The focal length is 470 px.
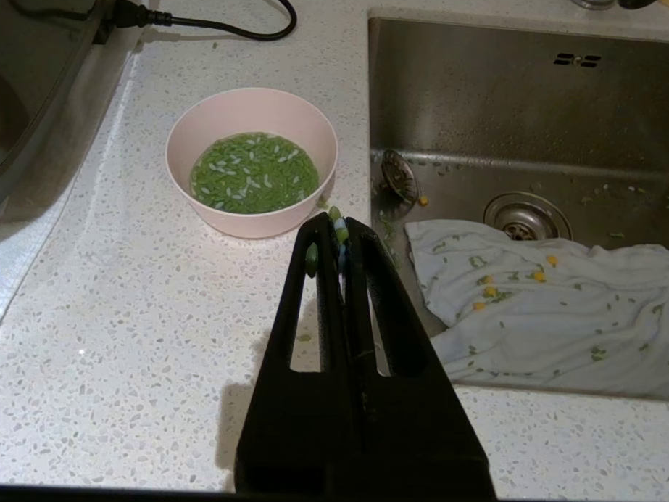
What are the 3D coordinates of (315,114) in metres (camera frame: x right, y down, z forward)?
(-0.015, -0.102, 0.355)

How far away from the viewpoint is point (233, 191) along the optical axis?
0.349 metres

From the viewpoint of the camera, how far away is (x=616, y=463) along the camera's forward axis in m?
0.277

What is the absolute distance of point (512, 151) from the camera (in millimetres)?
672

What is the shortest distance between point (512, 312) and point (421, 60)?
0.310m

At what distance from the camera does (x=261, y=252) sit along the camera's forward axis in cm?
33.6

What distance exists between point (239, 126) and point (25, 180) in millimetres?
171

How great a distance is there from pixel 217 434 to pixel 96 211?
0.190m

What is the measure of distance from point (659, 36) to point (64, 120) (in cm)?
61.5

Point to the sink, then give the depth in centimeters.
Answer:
(553,99), 60.6 centimeters

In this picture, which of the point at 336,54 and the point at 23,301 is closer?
the point at 23,301

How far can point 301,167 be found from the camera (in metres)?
0.365

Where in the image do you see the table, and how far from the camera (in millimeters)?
(132, 330), 297 millimeters

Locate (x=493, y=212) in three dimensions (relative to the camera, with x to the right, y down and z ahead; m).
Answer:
(0.209, -0.051, 0.647)

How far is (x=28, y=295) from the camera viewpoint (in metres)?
0.301

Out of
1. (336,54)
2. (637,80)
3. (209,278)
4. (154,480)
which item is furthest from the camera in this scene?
(637,80)

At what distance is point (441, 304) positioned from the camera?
0.561 m

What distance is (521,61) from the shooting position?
1.850 ft

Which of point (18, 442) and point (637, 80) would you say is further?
point (637, 80)
